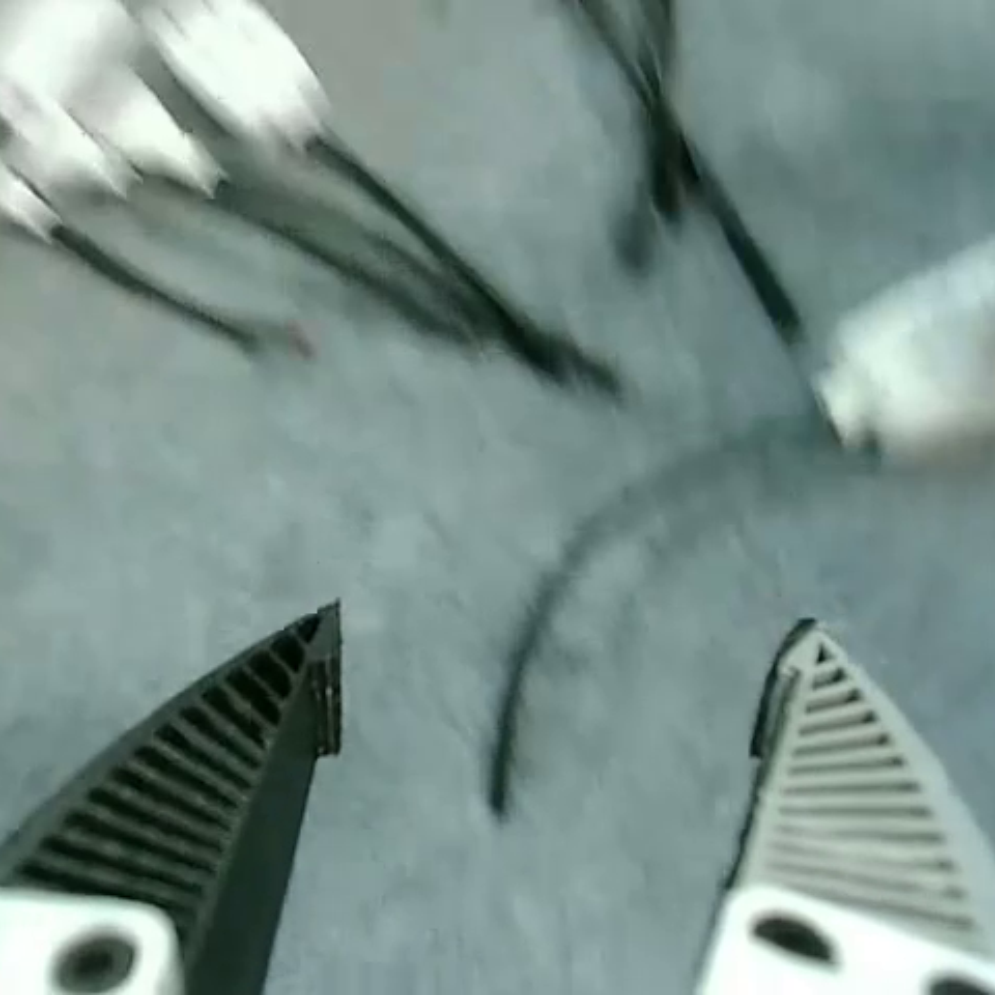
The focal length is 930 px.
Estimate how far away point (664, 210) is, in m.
0.23
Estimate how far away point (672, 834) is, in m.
0.20
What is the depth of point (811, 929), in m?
0.07
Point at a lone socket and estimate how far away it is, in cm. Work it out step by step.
Position in the image: (946, 365)
Edge pixels: (915, 274), (992, 434)
Size in pixels = √((992 − 915)² + (434 − 274)²) = 178 px
Real size ≈ 3.9 cm
Depth = focal length × real size ÷ size in pixels = 930 × 3.9 ÷ 178 = 20.4 cm
